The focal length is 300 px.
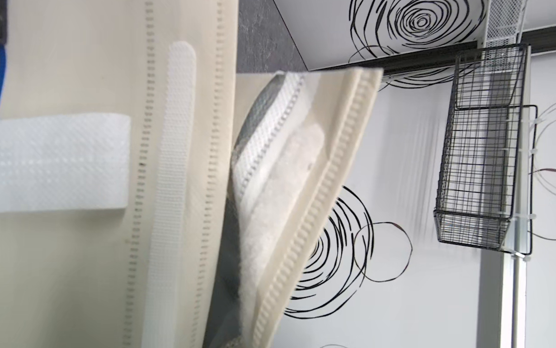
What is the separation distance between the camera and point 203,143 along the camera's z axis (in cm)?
9.7

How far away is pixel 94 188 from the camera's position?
0.298 ft

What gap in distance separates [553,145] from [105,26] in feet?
2.45

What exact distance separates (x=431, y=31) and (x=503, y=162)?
30.1cm

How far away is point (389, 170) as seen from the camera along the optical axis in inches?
28.21

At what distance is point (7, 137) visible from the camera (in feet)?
0.30

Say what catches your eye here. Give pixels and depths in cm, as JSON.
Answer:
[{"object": "hook-and-loop strip", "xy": [175, 193], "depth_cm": 9.5}]

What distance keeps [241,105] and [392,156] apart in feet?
2.24

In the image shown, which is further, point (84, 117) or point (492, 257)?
point (492, 257)

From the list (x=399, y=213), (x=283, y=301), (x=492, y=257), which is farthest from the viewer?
(x=399, y=213)

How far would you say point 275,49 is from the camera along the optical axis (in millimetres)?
640

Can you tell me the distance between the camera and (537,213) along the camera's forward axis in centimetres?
56.7

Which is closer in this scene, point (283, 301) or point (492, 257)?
point (283, 301)

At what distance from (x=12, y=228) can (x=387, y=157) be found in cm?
72.5

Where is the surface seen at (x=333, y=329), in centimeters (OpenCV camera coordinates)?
(11.3, 30.4, 62.5)

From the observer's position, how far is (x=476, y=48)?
692 millimetres

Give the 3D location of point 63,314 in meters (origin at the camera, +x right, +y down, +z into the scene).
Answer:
(-0.070, 0.043, 0.090)

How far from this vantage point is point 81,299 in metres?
0.09
